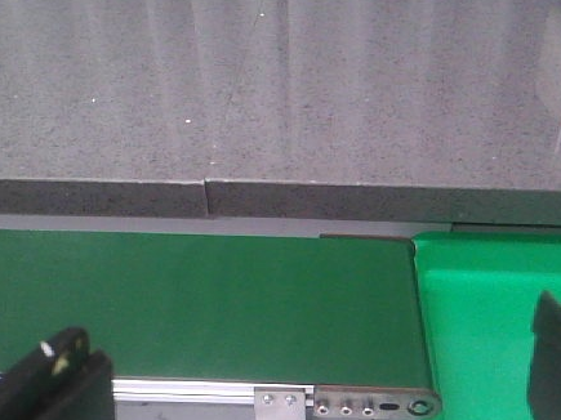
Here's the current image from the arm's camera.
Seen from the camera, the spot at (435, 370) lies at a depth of 17.4 inches.
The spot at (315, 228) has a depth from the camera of 22.9 inches.
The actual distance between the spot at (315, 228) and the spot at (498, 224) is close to 6.7 inches.
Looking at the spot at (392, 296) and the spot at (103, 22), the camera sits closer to the spot at (392, 296).
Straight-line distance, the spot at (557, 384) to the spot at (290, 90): 24.6 inches.
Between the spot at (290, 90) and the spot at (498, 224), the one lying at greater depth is the spot at (290, 90).
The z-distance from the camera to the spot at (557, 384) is 4.1 inches.
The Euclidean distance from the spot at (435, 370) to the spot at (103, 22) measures 26.6 inches.
